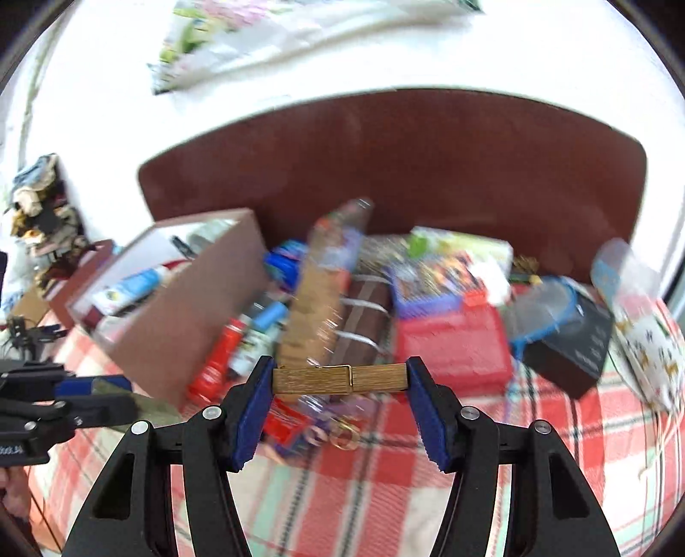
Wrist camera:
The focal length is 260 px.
Prompt: Need to know if the plaid cloth @ (342, 505) is further from the camera than the spot at (471, 163). Yes or no?
Response: No.

Prompt: Camera distance of the spot at (531, 299) (centimeters)?
Response: 21.0

Prompt: Distance of the spot at (211, 193) from the lens (centimeters)?
Response: 36.2

Prompt: How far do you reckon the plaid cloth @ (342, 505) is from the spot at (498, 171) (centimeters)?
Response: 36.0

